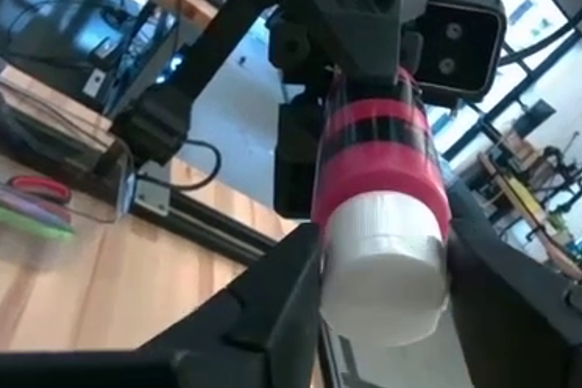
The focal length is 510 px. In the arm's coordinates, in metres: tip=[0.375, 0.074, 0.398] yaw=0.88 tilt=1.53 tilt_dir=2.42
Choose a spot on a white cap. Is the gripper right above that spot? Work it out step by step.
White cap: at (379, 296)
Where the gripper would land: (394, 249)
Gap right in the picture ≈ -0.001 m
Gap up in the picture ≈ -0.011 m
Picture right, in the arm's axes = (cos(yaw), sin(yaw)) = (cos(0.88), sin(0.88)) = (0.637, 0.771)
Picture up, in the arm's axes = (-sin(yaw), cos(yaw)) = (-0.771, 0.637)
Move = gap right * picture right + gap up * picture up = -0.001 * (0.637, 0.771) + (-0.011) * (-0.771, 0.637) = (0.008, -0.008) m
Target = tip + move = (0.375, 0.074) + (0.008, -0.008) = (0.383, 0.066) m
Distance to move = sqrt(0.008^2 + (-0.008)^2) = 0.011 m
Lined up (within 0.02 m)? 0.011 < 0.02, so yes
